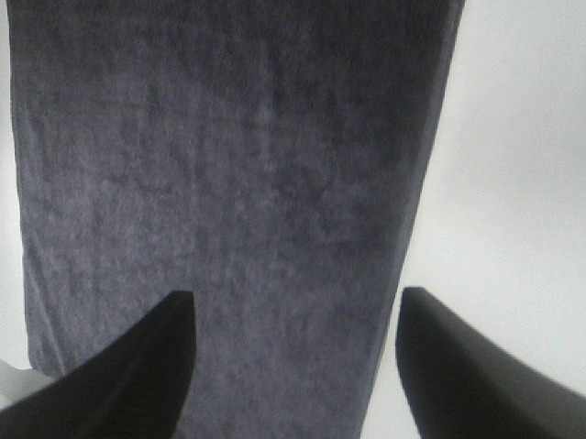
Where in the image do you see the towel, and how far from the camera (in centimetres)?
[230, 164], 27.3 centimetres

From the camera, how far is pixel [573, 224] in centimetres?
Approximately 21.0 centimetres

What distance separates pixel [576, 38] from the camera in centimetres?
Approximately 18.6 centimetres

